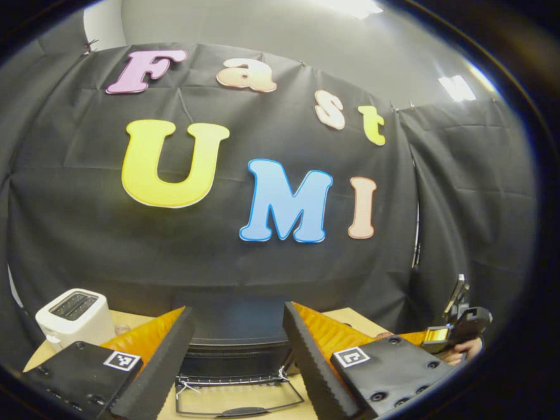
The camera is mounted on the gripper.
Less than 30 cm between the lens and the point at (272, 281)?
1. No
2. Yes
1

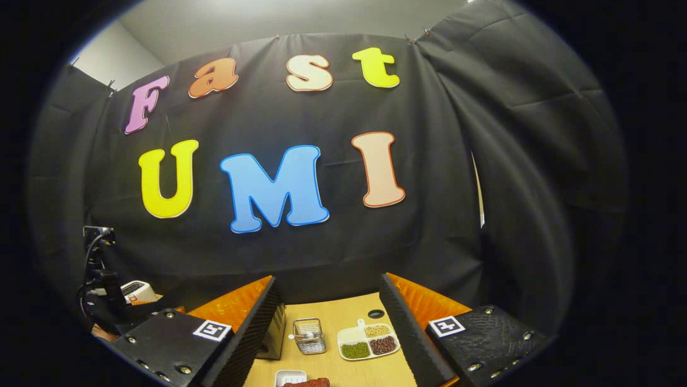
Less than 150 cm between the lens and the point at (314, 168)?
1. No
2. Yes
2

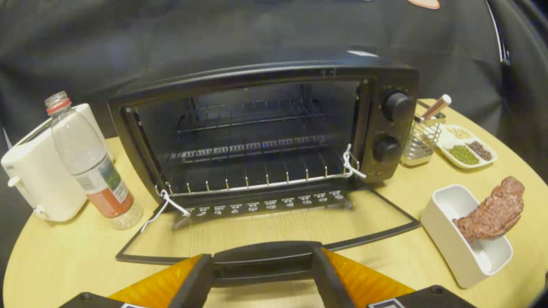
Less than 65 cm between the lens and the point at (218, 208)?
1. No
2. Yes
2

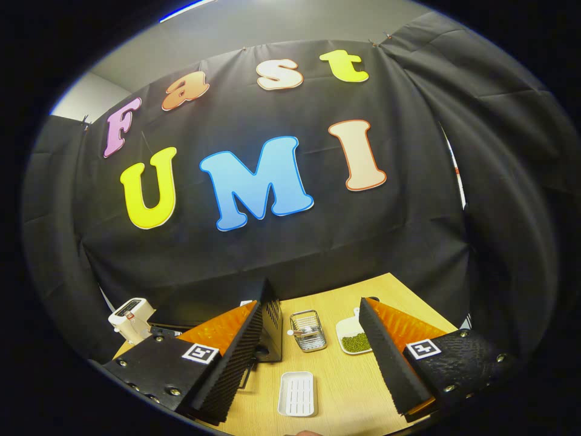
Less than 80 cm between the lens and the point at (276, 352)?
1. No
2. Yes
2

